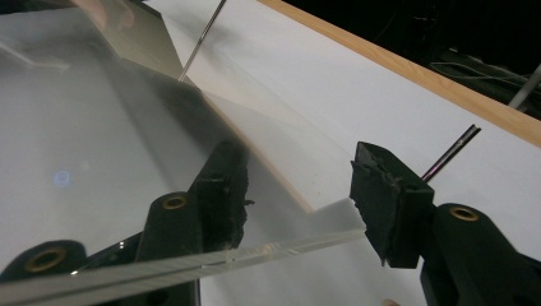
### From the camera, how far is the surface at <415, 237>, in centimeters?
About 7.7cm.

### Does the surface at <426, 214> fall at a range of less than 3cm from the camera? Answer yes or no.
No.

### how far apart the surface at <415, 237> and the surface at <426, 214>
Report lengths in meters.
About 0.008m.

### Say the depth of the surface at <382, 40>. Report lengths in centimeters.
About 150.1cm.

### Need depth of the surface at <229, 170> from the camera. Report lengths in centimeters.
About 7.6cm.

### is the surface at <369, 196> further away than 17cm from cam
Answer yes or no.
No.

